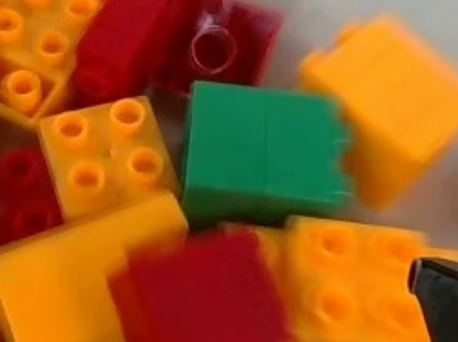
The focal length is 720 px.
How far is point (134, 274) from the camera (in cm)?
14.2
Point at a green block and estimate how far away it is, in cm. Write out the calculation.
Location: (263, 154)
Endpoints: (187, 154), (341, 154)
Apparent size = 341 - 187 = 154 px
True size ≈ 3.5 cm
Depth = focal length * true size / apparent size = 720 * 3.5 / 154 = 16.4 cm
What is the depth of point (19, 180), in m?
0.168
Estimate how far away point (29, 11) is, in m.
0.187
